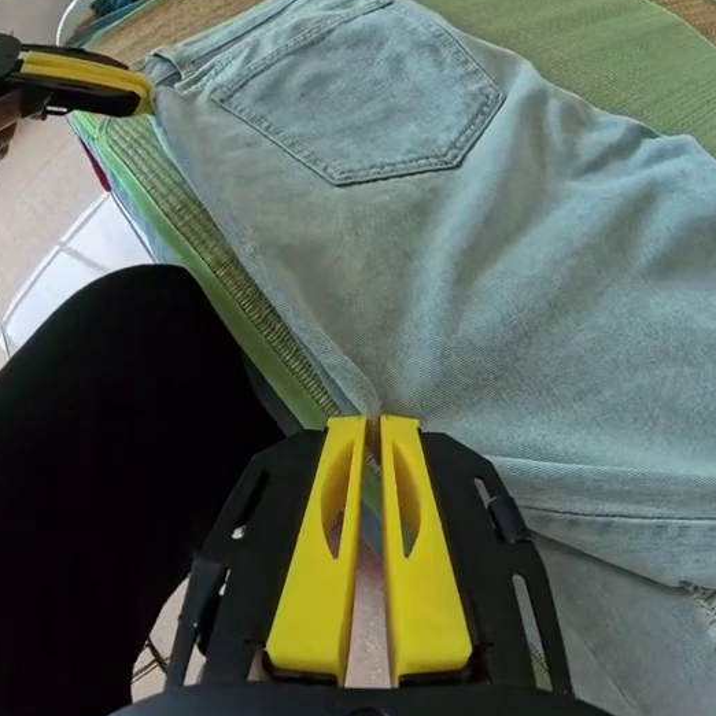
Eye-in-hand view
Find the distance between the surface at (622, 672) and the camera.
Answer: 158 millimetres.
Distance from camera: which is greater, the surface at (276, 376) or the surface at (69, 257)?
Answer: The surface at (69, 257).
Checking: how far is the surface at (122, 391) from my camera right now?
Answer: 204 millimetres.
Please compare the surface at (594, 557) and the surface at (424, 605) and say which is nearer to the camera.
Answer: The surface at (424, 605).
how far is it the surface at (569, 366) to the surface at (594, 557)
Answer: 119 millimetres.
Check whether the distance from the camera to the surface at (569, 366) exceeds 280 millimetres.
Answer: No.
Report the point-to-point distance between the surface at (622, 672) and the surface at (122, 391).
Answer: 367 millimetres.
